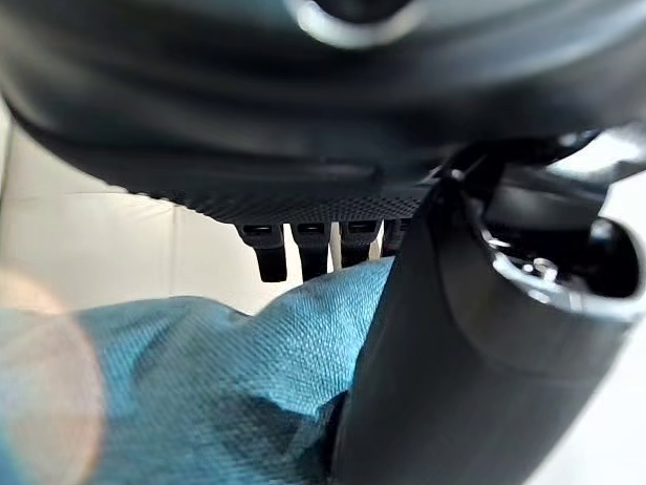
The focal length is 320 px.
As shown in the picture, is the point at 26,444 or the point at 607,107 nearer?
the point at 607,107

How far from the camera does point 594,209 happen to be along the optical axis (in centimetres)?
5.6

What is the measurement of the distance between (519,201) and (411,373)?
0.042 metres

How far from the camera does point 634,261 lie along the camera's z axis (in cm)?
5.9

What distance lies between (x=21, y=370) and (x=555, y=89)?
0.549 ft

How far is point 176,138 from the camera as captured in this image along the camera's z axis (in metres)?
0.061

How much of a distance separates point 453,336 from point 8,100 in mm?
98

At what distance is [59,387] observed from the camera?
0.353 ft

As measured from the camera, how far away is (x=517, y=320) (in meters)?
0.054

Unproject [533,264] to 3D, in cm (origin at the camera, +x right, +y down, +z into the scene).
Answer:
(3.5, 0.4, 5.2)

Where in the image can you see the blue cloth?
(194, 387)

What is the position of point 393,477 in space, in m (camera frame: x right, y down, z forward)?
(0.018, 0.060, 0.078)

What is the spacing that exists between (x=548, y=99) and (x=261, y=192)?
5.9cm

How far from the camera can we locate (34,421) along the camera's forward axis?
10.0 centimetres

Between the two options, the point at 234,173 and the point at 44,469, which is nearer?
the point at 234,173

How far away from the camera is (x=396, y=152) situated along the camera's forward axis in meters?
0.064

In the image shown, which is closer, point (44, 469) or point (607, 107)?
point (607, 107)

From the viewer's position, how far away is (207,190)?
0.238 ft
